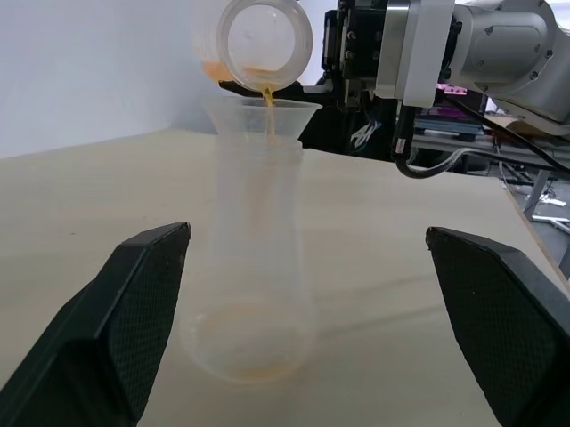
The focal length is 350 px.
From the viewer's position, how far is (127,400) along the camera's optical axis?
0.209 ft

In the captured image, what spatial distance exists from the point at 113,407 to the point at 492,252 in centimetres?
8.1

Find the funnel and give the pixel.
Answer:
(263,116)

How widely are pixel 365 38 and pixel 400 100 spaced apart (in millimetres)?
40

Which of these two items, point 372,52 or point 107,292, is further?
point 372,52

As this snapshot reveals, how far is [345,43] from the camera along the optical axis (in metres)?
0.196

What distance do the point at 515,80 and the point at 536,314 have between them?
0.728ft

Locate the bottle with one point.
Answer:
(254, 267)

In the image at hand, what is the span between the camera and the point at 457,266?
0.086 m

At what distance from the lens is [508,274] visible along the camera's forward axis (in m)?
0.068

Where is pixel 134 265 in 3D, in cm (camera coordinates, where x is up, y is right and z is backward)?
(-1.0, -2.9, -6.8)

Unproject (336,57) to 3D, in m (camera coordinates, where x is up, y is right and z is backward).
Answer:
(0.095, 0.031, -0.209)

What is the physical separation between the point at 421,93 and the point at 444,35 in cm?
2.6

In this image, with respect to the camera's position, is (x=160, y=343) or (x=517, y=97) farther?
(x=517, y=97)

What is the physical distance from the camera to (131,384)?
2.55 inches

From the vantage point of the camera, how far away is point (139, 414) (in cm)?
6.9

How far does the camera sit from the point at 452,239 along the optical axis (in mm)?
89

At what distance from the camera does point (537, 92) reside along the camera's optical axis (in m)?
0.222

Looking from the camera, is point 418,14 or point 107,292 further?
point 418,14
